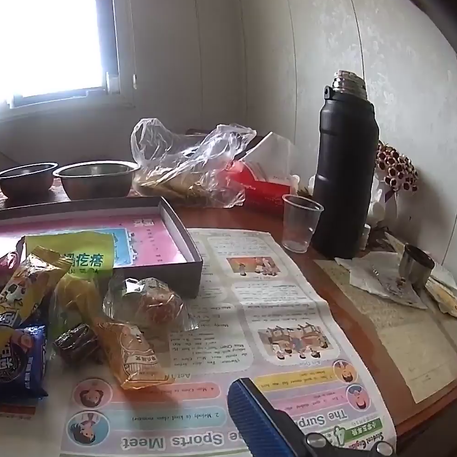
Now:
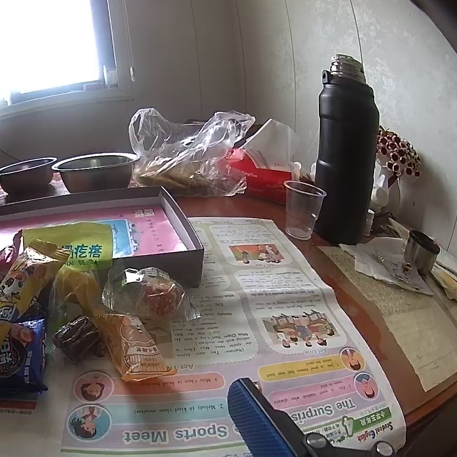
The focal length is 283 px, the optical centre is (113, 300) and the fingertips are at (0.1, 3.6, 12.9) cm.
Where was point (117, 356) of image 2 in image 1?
[116, 364]
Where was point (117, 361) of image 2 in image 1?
[115, 369]
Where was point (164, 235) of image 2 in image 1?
[163, 246]
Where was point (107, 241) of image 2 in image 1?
[109, 251]
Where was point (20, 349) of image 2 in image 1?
[21, 355]
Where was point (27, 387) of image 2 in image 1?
[27, 392]
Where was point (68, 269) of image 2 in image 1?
[70, 277]
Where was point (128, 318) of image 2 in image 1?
[128, 327]
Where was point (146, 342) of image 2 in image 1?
[145, 352]
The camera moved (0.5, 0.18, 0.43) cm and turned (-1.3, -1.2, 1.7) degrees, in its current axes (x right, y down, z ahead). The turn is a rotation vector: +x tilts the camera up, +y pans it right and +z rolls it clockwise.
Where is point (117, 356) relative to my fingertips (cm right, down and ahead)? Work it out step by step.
Match in image 1: (116, 364)
Lens distortion: small
With the camera's turn undone = (116, 364) rotated by (1.3, 1.2, -1.7) degrees = (124, 357)
Shift in x = 124 - 117 = 7 px, too small to triangulate
Depth ≈ 19.3 cm
Right of the camera = (x - centre x) × depth / focal length = (117 - 113) × 19.3 / 283 = 0.3 cm
Down from the camera = (y - centre y) × depth / focal length = (356 - 300) × 19.3 / 283 = 3.8 cm
From the fingertips = (right, down, depth) - fingertips = (0.3, 3.8, 19.3) - (0.1, 3.6, 12.9) = (0.2, 0.2, 6.4) cm
Would the fingertips close on that exact spot? no
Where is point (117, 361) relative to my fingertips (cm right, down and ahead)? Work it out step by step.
Match in image 1: (115, 369)
Lens distortion: small
With the camera's turn undone = (115, 369) rotated by (1.3, 1.2, -1.7) degrees = (123, 362)
Shift in x = 123 - 117 = 6 px, too small to triangulate
Depth ≈ 19.2 cm
Right of the camera = (x - centre x) × depth / focal length = (117 - 113) × 19.2 / 283 = 0.3 cm
Down from the camera = (y - centre y) × depth / focal length = (361 - 300) × 19.2 / 283 = 4.1 cm
From the fingertips = (right, down, depth) - fingertips = (0.3, 4.1, 19.2) - (0.1, 3.6, 12.9) = (0.2, 0.5, 6.3) cm
Would the fingertips close on that exact spot? no
